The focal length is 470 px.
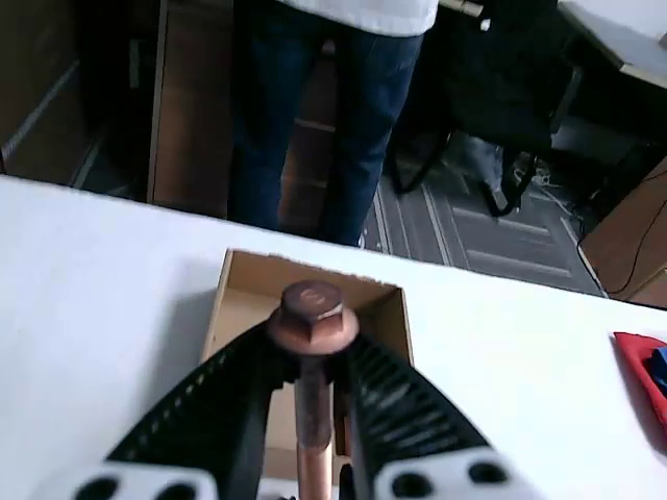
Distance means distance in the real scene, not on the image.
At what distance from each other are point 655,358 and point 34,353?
0.605 meters

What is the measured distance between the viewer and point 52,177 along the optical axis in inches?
49.99

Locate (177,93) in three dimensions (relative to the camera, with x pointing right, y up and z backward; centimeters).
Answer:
(-40.6, 41.6, -123.5)

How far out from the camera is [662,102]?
2.149 m

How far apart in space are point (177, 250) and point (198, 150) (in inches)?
38.82

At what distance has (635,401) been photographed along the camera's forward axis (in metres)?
0.506

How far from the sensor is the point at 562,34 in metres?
1.902

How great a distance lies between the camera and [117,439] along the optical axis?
31.4 cm

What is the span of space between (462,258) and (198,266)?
1486 millimetres

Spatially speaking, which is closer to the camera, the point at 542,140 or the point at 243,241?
the point at 243,241

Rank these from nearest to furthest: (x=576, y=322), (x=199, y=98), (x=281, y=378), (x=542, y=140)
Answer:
(x=281, y=378) < (x=576, y=322) < (x=199, y=98) < (x=542, y=140)

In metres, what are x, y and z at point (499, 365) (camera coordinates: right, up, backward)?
(0.166, -0.113, -0.473)

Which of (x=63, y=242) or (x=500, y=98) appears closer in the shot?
(x=63, y=242)

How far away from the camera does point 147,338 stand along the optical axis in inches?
14.48

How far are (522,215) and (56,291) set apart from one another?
211.2cm

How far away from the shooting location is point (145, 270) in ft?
1.350

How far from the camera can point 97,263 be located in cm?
40.0

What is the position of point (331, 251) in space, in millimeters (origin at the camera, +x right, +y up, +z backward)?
(-2, 1, -505)

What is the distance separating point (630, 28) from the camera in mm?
2182

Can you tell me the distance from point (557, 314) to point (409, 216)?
52.23 inches

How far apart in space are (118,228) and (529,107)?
187.8cm

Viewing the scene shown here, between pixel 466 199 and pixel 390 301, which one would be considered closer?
pixel 390 301

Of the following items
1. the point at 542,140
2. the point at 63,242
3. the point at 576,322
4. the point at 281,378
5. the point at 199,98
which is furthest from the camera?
the point at 542,140
